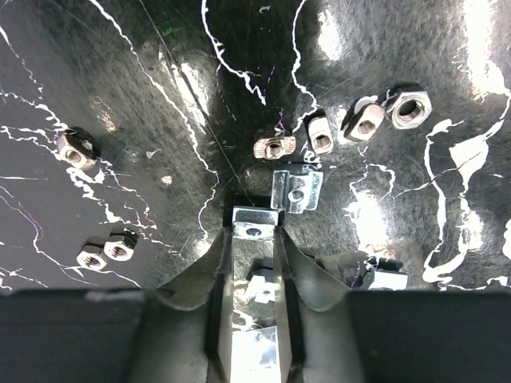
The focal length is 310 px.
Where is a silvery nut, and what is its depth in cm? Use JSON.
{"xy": [91, 258], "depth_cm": 16.2}
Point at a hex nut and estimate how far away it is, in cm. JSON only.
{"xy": [409, 109], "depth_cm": 10.8}
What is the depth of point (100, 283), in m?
0.179
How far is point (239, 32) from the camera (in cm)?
9.5
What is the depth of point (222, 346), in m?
0.086
